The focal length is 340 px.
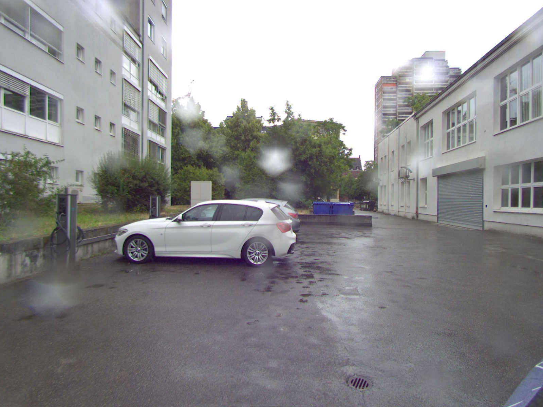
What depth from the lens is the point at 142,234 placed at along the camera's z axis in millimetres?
7575

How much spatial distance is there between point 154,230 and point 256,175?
64.3 ft

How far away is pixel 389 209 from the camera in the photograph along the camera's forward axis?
3816 centimetres

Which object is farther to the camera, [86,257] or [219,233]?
[86,257]

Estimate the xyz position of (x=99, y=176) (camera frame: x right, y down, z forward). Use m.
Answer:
(-6.79, -1.02, 13.40)

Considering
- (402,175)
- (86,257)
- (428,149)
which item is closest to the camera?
(86,257)

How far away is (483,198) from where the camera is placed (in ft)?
58.3

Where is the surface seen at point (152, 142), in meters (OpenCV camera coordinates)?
(-9.63, -4.77, 27.37)

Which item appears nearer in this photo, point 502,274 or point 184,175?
point 502,274

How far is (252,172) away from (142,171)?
13514 millimetres

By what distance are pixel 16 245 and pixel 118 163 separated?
8028 millimetres

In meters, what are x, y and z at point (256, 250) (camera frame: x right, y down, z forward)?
(-0.34, 1.00, 7.46)

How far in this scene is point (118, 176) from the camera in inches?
515

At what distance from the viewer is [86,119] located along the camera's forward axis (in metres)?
17.6

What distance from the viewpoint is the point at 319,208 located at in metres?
22.3

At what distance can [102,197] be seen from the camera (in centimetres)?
1336

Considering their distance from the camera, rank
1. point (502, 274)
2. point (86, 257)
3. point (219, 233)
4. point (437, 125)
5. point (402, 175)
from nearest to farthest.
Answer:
point (219, 233), point (86, 257), point (502, 274), point (437, 125), point (402, 175)

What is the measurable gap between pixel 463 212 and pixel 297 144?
41.2 ft

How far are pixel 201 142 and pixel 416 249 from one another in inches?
1264

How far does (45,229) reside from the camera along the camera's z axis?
765cm

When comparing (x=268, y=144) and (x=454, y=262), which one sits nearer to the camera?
(x=454, y=262)

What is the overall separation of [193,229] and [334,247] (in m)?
4.90

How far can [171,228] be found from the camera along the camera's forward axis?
7533mm
